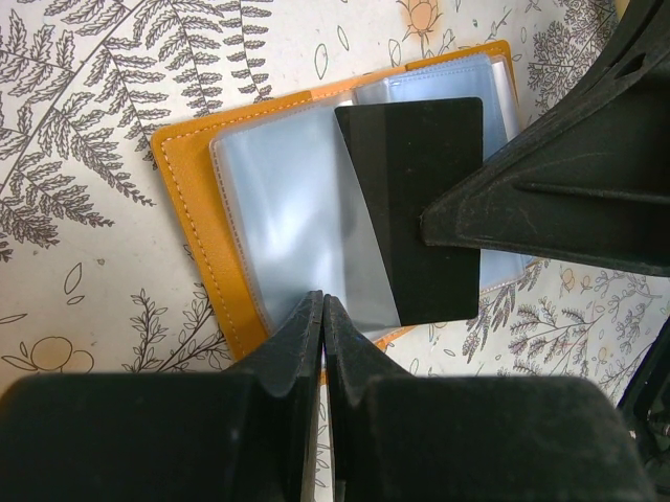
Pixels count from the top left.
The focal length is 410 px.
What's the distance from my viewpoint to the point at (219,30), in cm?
13.0 cm
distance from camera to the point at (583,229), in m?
0.141 m
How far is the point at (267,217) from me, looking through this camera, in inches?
5.4 in
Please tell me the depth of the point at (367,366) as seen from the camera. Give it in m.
0.082 m
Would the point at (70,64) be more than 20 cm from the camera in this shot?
no
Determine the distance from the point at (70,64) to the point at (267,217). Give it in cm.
7.0 cm
